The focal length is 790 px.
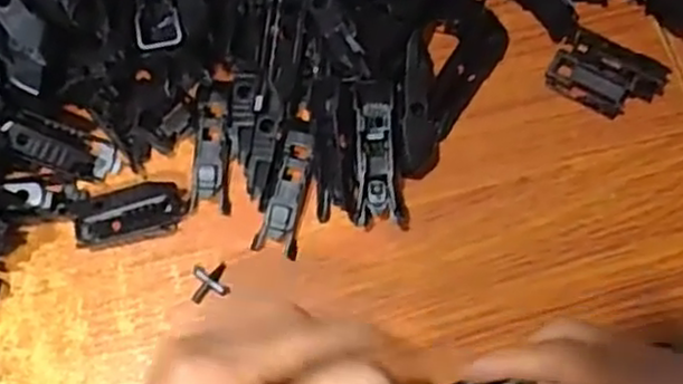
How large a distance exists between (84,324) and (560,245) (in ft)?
0.752

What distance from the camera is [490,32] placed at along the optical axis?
0.406 meters

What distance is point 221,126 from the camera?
392 mm

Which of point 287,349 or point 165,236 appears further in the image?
point 165,236

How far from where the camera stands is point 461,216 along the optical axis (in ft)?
1.261

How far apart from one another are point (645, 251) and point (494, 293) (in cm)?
7.5

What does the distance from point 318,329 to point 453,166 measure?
0.136 metres

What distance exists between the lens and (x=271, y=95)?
0.381 metres

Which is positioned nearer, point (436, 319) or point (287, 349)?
point (287, 349)

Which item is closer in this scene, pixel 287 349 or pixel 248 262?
pixel 287 349

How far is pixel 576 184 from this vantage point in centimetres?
38.9

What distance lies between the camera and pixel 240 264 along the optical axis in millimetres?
379

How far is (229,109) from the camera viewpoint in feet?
1.274

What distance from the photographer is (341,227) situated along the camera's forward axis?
38.3 cm

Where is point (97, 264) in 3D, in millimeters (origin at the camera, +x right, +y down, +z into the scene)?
(-117, 35, 380)

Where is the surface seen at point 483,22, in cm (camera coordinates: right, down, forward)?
(7.2, -8.6, 40.4)

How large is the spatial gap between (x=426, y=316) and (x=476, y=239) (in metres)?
0.045

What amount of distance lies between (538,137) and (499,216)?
0.150 feet

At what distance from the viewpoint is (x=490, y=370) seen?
29.8cm

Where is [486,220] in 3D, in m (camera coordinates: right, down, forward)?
(0.070, 0.014, 0.384)

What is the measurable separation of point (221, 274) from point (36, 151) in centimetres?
10.3
